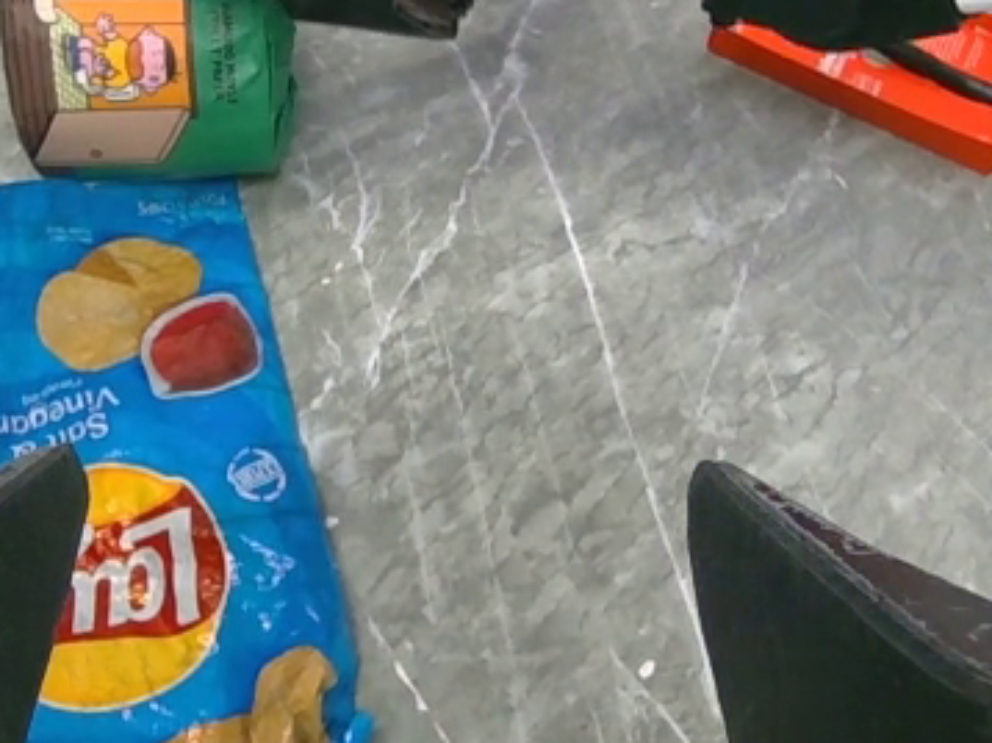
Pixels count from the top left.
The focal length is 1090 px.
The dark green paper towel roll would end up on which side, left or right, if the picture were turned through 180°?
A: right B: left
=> A: right
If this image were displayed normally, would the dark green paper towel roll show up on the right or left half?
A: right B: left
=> B: left
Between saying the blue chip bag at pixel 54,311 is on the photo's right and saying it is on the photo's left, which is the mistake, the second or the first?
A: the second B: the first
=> B: the first
